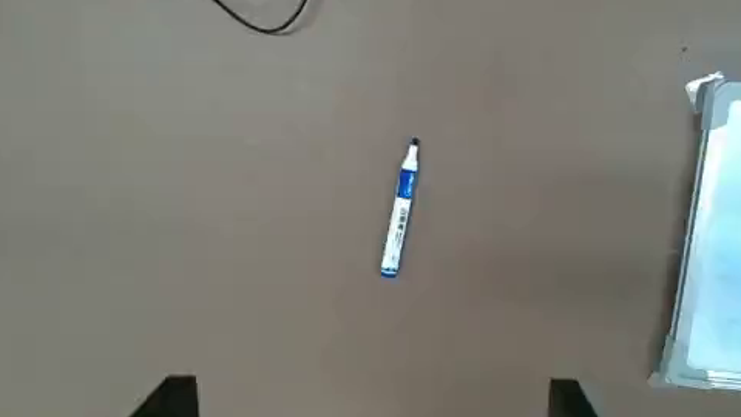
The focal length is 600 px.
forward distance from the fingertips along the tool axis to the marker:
41.9 cm.
